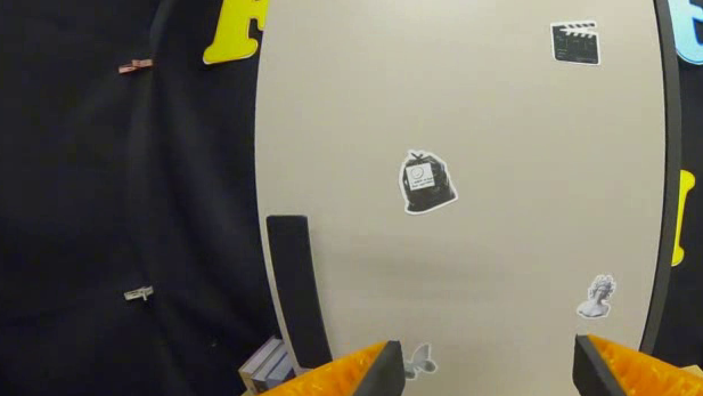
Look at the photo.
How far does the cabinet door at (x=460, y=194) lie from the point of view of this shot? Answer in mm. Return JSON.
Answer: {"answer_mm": 278}
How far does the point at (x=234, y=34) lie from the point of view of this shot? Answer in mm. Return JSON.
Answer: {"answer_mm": 847}
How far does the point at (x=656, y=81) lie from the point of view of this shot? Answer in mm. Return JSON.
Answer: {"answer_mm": 238}
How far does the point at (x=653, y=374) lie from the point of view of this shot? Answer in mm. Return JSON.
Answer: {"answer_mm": 78}
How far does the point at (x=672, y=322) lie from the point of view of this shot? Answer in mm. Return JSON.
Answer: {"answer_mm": 771}
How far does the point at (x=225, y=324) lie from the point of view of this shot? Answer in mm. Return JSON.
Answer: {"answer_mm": 991}
